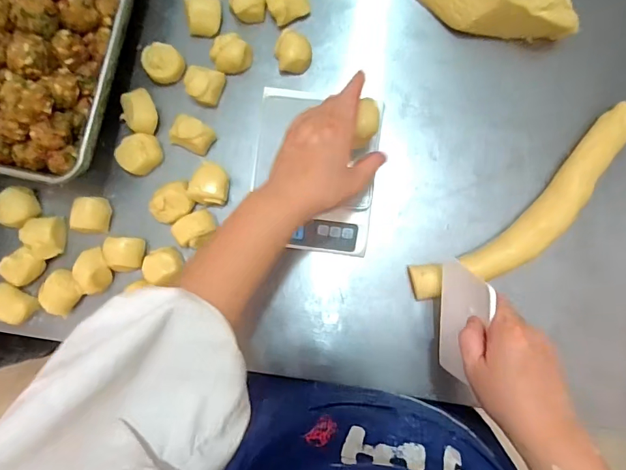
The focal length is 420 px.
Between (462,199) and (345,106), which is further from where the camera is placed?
(462,199)

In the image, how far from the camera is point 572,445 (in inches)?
12.68

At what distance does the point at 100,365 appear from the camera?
0.740 ft

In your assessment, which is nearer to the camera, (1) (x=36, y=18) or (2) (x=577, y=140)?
(1) (x=36, y=18)

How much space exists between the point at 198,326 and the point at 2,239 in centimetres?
42.8

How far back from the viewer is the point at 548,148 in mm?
523

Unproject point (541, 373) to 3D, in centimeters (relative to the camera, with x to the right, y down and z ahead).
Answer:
(18.8, 11.4, 34.7)

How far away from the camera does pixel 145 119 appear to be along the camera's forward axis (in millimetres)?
514

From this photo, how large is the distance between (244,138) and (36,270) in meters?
0.30

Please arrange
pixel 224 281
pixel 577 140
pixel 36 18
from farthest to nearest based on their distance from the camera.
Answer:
pixel 577 140 > pixel 36 18 > pixel 224 281

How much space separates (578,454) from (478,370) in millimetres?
89

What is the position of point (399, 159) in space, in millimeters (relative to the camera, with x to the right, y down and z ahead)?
(107, -94, 525)

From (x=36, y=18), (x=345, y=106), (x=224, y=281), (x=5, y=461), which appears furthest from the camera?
(x=36, y=18)

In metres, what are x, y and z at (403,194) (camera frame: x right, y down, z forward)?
(0.111, -0.049, 0.520)

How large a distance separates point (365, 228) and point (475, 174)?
0.499ft

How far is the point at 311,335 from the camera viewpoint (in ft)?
1.72

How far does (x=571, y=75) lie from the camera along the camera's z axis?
1.749ft

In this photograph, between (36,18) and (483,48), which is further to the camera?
(483,48)

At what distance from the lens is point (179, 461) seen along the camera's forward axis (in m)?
0.27

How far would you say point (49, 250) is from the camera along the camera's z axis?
0.51m

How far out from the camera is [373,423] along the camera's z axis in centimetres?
37.6

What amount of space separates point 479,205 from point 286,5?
33.9cm

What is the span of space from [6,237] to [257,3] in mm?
440
